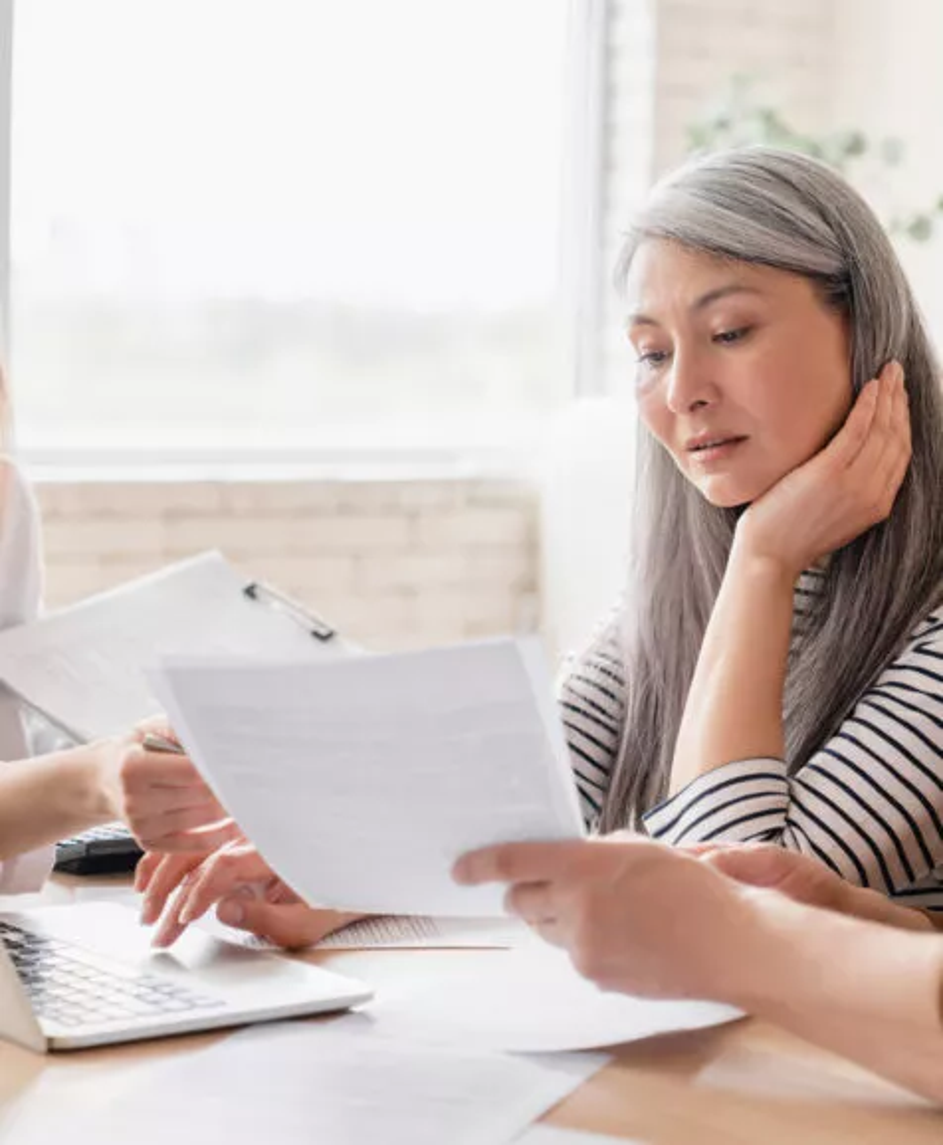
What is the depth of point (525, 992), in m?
1.463
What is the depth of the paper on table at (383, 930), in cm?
163.7
